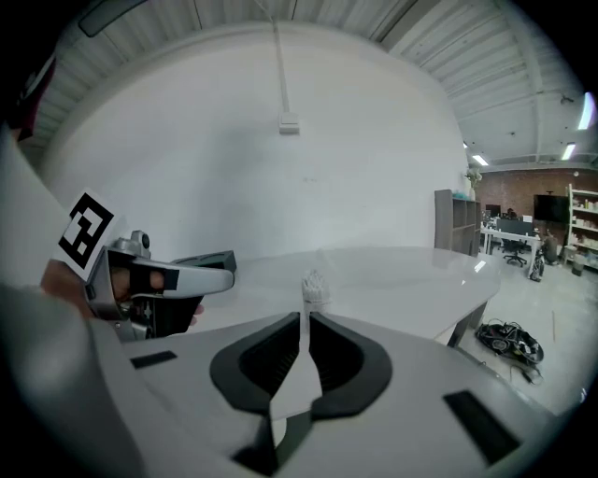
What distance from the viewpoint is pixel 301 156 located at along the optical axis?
1.803 feet

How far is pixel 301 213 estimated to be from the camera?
586 mm

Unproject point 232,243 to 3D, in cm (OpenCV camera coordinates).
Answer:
(-28.5, 1.5, 55.0)

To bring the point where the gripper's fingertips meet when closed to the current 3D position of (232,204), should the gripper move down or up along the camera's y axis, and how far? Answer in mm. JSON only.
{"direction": "up", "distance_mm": 194}

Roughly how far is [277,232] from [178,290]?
487 mm

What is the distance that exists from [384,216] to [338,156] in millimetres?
376

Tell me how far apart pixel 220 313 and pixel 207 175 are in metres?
0.529

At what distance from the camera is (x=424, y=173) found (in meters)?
0.686

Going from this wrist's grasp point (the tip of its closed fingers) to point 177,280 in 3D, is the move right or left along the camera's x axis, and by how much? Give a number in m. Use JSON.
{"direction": "left", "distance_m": 0.102}

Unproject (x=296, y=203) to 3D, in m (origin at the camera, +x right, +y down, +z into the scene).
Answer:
(-0.018, -0.149, 0.577)

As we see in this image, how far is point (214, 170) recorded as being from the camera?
0.493 meters

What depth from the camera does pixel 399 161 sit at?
0.639 m

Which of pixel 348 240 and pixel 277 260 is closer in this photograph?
pixel 277 260

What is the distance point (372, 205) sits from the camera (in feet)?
2.110

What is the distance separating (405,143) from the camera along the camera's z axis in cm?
63.0

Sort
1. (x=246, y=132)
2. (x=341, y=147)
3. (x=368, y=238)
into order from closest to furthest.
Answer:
1. (x=246, y=132)
2. (x=341, y=147)
3. (x=368, y=238)

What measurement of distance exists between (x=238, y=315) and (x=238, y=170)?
0.525m

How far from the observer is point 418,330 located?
0.140 m

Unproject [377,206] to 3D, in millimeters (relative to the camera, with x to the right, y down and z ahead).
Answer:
(380, -165, 648)

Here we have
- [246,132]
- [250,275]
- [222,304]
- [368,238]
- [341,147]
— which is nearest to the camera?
[222,304]

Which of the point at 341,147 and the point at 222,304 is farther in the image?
the point at 341,147

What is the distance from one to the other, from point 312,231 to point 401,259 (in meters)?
0.359

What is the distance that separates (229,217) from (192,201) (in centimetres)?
18.2

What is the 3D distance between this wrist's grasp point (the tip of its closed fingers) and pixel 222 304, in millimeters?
244

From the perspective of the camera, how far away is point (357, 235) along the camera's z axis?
0.650 meters

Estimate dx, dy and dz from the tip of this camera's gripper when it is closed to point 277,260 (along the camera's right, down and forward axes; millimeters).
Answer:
(-84, 27, 418)
